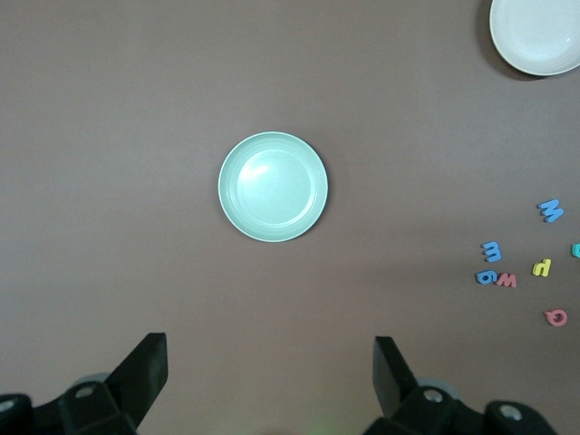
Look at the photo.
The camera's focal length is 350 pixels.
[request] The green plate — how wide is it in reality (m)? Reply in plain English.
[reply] My estimate is 0.201 metres.
